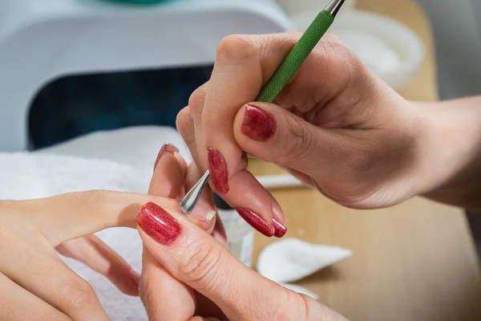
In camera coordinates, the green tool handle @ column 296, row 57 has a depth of 30 cm.
